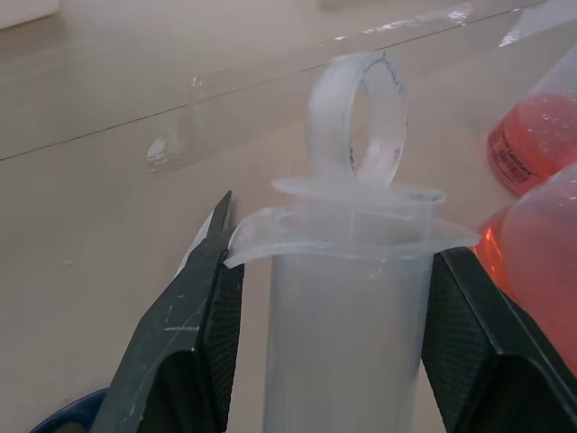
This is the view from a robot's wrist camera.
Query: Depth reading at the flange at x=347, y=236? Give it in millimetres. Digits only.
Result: 73
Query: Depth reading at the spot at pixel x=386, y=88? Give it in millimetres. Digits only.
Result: 78
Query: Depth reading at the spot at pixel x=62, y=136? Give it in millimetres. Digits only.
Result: 188
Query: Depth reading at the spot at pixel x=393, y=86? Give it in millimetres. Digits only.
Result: 79
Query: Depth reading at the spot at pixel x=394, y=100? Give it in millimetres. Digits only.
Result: 82
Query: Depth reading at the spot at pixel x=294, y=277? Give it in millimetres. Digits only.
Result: 75
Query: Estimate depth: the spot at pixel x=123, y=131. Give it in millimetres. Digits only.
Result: 197
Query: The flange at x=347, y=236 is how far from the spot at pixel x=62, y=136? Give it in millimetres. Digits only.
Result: 183
